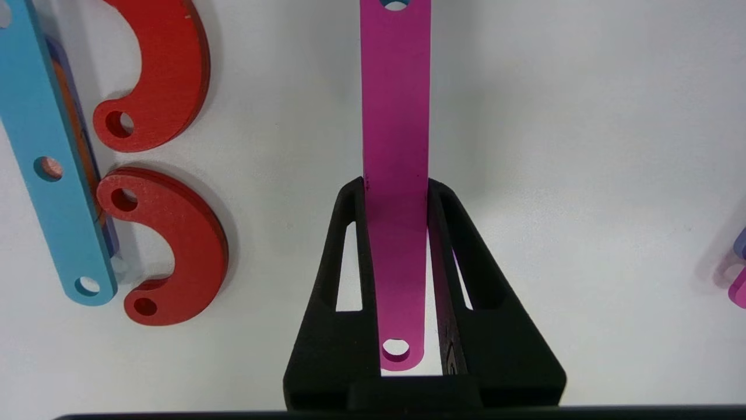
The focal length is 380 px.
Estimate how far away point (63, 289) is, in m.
0.154
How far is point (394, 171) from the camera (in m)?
0.119
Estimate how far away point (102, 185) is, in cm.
14.1
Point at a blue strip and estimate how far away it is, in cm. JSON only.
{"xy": [53, 163], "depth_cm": 13.7}
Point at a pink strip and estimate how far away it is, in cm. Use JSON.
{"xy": [396, 117], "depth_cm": 11.5}
